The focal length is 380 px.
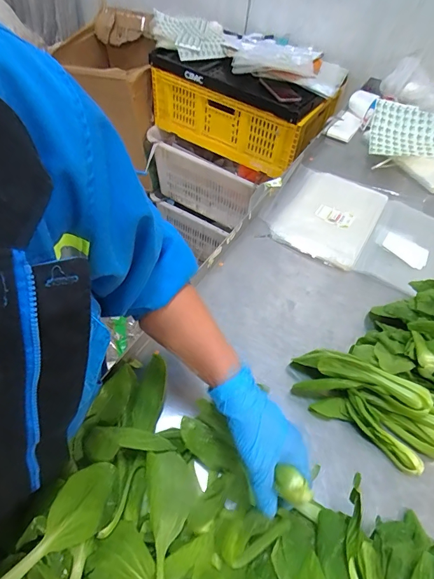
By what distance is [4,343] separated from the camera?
23.0cm

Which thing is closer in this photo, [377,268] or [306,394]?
[306,394]

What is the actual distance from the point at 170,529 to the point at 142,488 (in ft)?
0.204

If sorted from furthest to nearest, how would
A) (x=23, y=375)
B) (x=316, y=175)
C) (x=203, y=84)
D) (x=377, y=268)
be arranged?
(x=203, y=84) > (x=316, y=175) > (x=377, y=268) > (x=23, y=375)

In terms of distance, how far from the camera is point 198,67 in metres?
1.292

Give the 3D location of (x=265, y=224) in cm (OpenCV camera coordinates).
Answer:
(10.3, -13.8, 80.8)

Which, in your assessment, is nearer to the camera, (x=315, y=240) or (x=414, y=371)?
(x=414, y=371)

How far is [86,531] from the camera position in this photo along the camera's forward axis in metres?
0.394

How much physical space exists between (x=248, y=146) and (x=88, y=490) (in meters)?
1.210

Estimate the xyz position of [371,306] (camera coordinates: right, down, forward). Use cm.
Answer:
(28.7, 3.1, 69.9)

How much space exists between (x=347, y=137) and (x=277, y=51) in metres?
0.556

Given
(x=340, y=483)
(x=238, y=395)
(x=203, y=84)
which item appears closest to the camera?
(x=238, y=395)

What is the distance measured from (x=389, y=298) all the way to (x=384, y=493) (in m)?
0.342

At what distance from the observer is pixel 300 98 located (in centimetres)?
119.1

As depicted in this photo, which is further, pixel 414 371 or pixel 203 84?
pixel 203 84

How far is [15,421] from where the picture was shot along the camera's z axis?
0.906ft

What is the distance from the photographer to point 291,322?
659 mm

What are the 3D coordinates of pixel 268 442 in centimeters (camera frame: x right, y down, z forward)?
(5.2, 15.5, 38.2)

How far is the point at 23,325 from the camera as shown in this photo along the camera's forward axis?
0.227 meters

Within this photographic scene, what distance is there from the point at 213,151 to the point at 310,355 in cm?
108.4

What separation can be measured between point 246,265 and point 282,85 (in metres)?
0.796

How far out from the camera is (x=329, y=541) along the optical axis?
418 mm

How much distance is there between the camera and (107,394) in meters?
0.529
